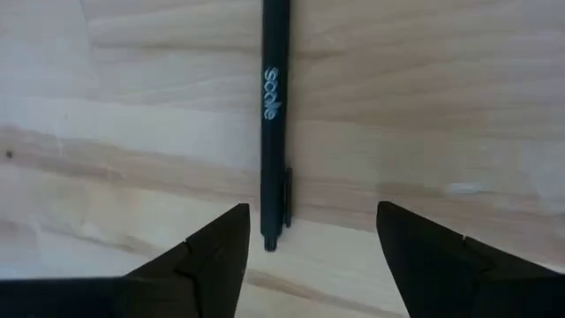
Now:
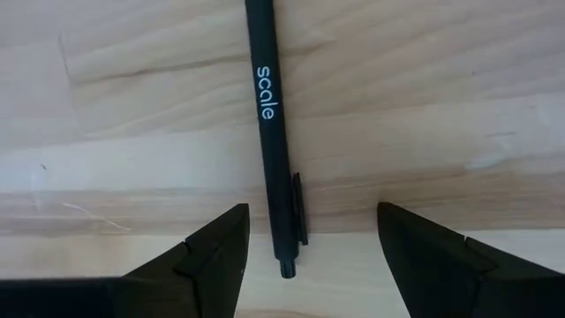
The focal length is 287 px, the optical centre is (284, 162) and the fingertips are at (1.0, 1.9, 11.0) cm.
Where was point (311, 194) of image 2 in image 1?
[300, 187]
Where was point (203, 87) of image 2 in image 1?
[215, 72]
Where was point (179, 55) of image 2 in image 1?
[196, 36]
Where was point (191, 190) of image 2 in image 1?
[194, 161]
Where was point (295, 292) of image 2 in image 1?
[276, 263]
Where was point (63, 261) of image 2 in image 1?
[81, 202]
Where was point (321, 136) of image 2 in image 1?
[317, 139]
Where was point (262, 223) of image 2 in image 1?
[252, 200]
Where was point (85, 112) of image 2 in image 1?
[104, 75]
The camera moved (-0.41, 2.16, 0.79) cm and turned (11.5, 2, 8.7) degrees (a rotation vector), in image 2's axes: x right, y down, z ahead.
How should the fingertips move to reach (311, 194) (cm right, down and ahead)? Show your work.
Match in image 1: (300, 187)
Lens distortion: small
Corrected for the turn = (300, 187) rotated by (-11.5, -2, -8.7) degrees = (299, 244)
Shift in y = 244 - 194 = 50 px
Pixels from centre = 244 - 162 = 82 px
Depth = (focal length * move down - pixels from centre * move ahead) / shift = (287 * 2.16 - 82 * 0.79) / 50 = (619.92 - 64.78) / 50 = 555.14 / 50 = 11.1 cm
Right of the camera = (x - centre x) * depth / focal length = (311 - 284) * 11.1 / 287 = 1.0 cm
Down from the camera = (y - centre y) * depth / focal length = (194 - 162) * 11.1 / 287 = 1.2 cm
Offset = (right, down, depth) - fingertips = (1.0, 1.2, 11.1) - (1.0, 1.9, 11.0) = (0.0, -0.7, 0.1) cm
Would the fingertips close on that exact spot? yes
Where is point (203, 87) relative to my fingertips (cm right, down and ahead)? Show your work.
Match in image 1: (215, 72)
Lens distortion: small
Corrected for the turn = (215, 72) rotated by (-11.5, -2, -8.7) degrees = (199, 143)
Shift in y = 143 - 87 = 56 px
Pixels from centre = 143 - 162 = -19 px
Depth = (focal length * move down - pixels from centre * move ahead) / shift = (287 * 2.16 - (-19) * 0.79) / 56 = (619.92 - (-15.01)) / 56 = 634.93 / 56 = 11.3 cm
Right of the camera = (x - centre x) * depth / focal length = (203 - 284) * 11.3 / 287 = -3.2 cm
Down from the camera = (y - centre y) * depth / focal length = (87 - 162) * 11.3 / 287 = -3.0 cm
Offset = (right, down, depth) - fingertips = (-3.2, -3.0, 11.3) - (1.0, 1.9, 11.0) = (-4.2, -4.9, 0.3) cm
Would the fingertips close on that exact spot? no
